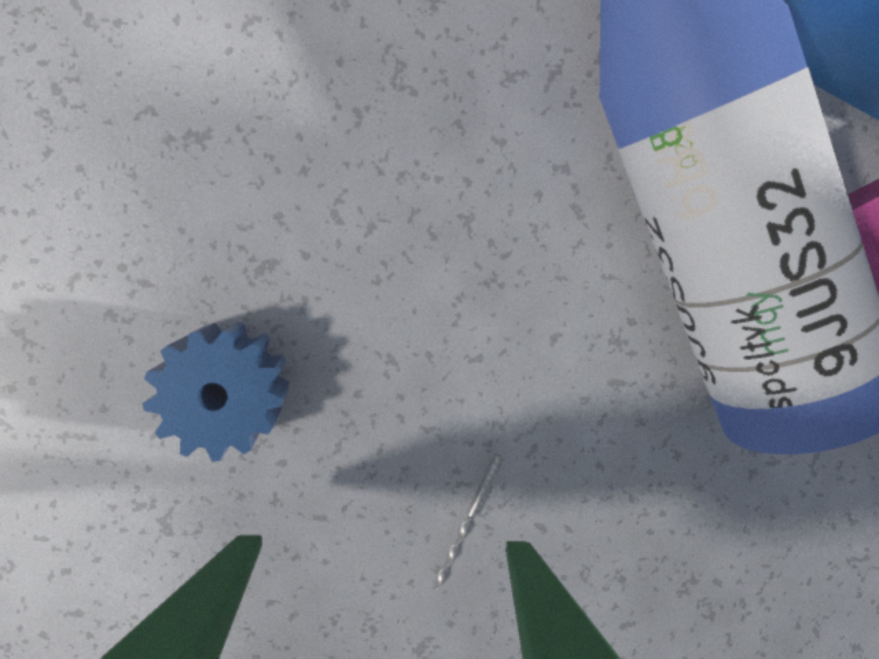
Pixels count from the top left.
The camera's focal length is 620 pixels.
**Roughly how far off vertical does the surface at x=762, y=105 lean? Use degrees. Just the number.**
86

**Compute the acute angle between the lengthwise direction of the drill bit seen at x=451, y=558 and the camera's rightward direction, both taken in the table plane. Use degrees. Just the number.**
65

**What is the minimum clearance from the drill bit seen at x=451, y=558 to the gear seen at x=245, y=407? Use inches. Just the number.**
2.7

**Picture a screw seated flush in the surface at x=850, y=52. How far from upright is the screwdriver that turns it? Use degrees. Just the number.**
90

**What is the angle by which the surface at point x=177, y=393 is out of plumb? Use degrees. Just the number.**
90

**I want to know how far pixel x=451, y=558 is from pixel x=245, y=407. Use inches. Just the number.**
3.4

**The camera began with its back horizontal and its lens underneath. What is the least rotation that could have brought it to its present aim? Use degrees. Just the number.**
11

